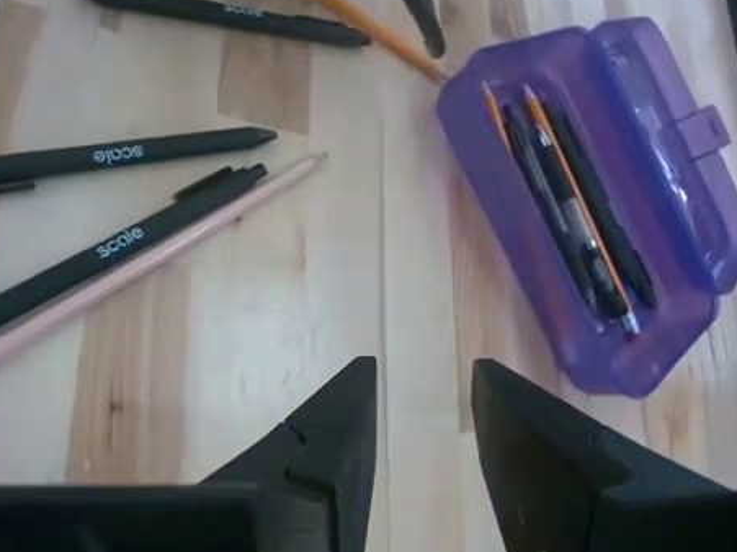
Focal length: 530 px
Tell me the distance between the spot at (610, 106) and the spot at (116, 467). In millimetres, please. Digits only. 365
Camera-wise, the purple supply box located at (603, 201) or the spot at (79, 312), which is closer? spot at (79, 312)
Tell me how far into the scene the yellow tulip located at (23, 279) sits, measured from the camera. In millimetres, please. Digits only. not found
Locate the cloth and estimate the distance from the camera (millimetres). cloth not found
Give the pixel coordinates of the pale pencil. (131, 275)
